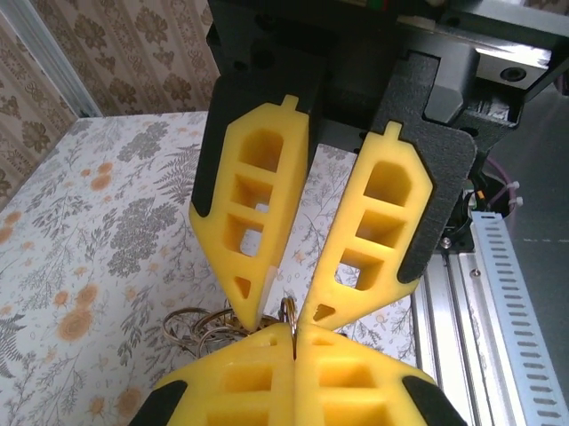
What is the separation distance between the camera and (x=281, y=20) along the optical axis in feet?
0.310

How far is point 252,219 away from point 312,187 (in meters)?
0.465

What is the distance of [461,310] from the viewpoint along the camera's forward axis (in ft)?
1.305

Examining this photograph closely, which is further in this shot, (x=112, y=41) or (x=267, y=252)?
(x=112, y=41)

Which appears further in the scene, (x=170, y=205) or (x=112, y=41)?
(x=112, y=41)

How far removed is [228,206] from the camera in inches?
3.77

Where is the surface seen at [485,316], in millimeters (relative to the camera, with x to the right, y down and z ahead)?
(225, 117, 390)

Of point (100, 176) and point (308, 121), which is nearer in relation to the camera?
point (308, 121)

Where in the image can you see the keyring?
(289,312)

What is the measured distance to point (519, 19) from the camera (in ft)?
0.288

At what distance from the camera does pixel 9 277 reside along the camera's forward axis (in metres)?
0.526

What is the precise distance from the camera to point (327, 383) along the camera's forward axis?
0.243 ft

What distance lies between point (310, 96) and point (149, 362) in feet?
1.372

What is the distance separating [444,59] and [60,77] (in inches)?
36.64

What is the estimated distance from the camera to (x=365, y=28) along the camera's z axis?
0.288 feet

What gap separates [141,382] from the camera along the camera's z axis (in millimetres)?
397

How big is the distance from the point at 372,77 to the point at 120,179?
636 mm

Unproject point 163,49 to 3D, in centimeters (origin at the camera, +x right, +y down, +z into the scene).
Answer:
(-26.1, -34.5, 72.0)
